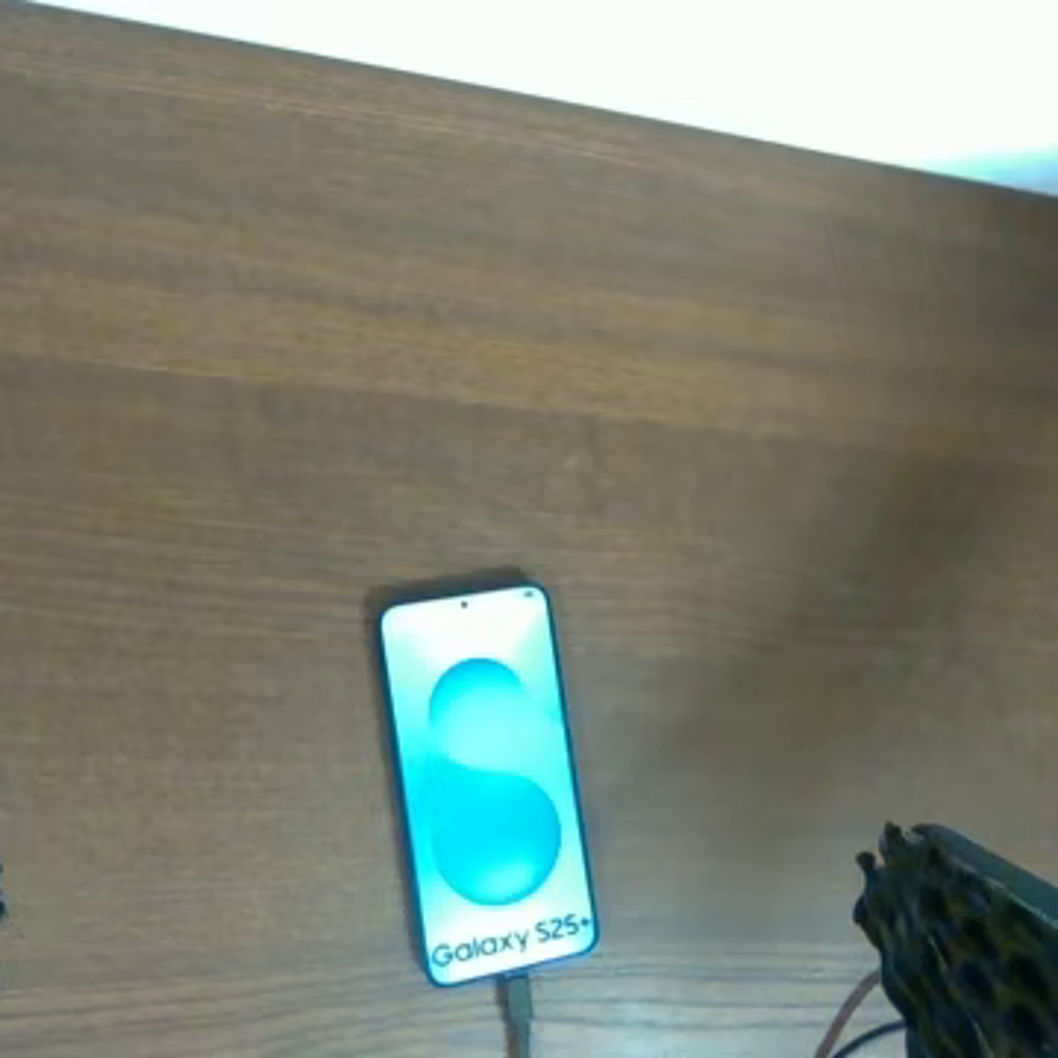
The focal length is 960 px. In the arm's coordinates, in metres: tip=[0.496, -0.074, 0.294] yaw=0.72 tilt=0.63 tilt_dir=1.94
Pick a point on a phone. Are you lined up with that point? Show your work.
Phone: at (465, 645)
Where the gripper would land if lowered vertically: (262, 708)
Gap right in the picture ~ 0.080 m
Gap up in the picture ~ 0.027 m
Picture right, in the arm's axes = (cos(yaw), sin(yaw)) = (cos(0.72), sin(0.72)) = (0.752, 0.659)
Picture up, in the arm's axes = (-sin(yaw), cos(yaw)) = (-0.659, 0.752)
Move = gap right * picture right + gap up * picture up = 0.080 * (0.752, 0.659) + 0.027 * (-0.659, 0.752) = (0.042, 0.073) m
New position = tip + move = (0.496, -0.074) + (0.042, 0.073) = (0.538, -0.001) m
Length of the move = sqrt(0.042**2 + 0.073**2) = 0.084 m
Lined up (within 0.02 m)? 0.084 >= 0.02, so no
